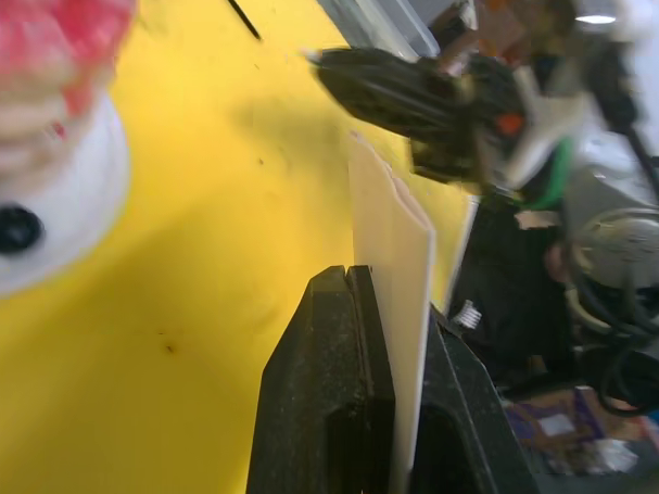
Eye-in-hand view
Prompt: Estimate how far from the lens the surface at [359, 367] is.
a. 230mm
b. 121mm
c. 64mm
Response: c.

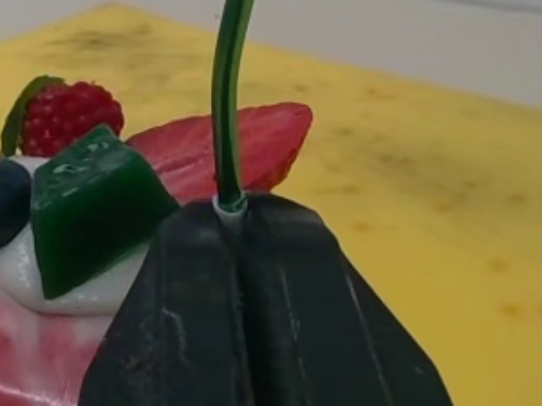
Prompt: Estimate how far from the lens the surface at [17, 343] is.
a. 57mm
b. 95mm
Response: b.

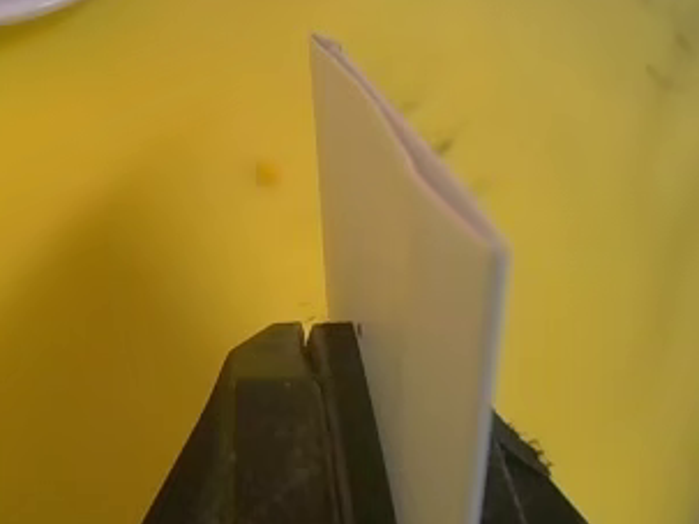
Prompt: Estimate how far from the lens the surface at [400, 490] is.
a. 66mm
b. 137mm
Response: a.

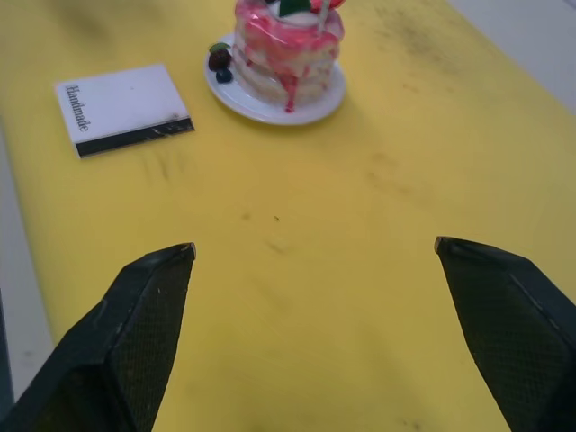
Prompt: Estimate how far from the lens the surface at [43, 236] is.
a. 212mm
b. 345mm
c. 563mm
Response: a.

